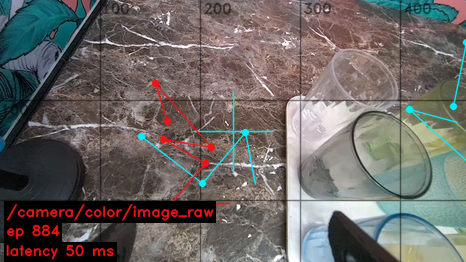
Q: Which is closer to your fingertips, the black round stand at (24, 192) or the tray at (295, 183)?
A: tray
